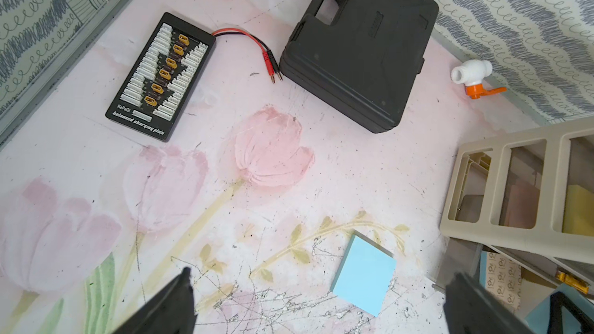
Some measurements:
The straight-line distance between the gripper tips and the black charging board at column 148, row 104 is 312 millimetres.
The hand-frame displacement from the fingertips to the black case at column 356, row 59 is 49 millimetres to the right, 13 millimetres up and 310 millimetres forward.
